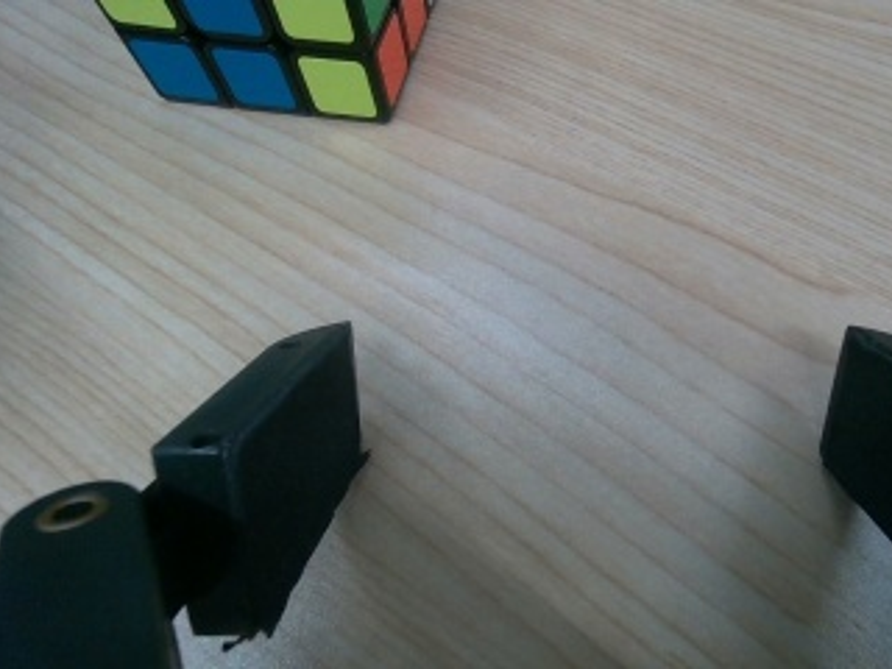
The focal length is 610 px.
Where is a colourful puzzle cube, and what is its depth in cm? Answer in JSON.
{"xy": [296, 57], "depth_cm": 12.4}
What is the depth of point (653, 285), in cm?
11.7
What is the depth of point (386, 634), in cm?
8.9
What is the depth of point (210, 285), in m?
0.118
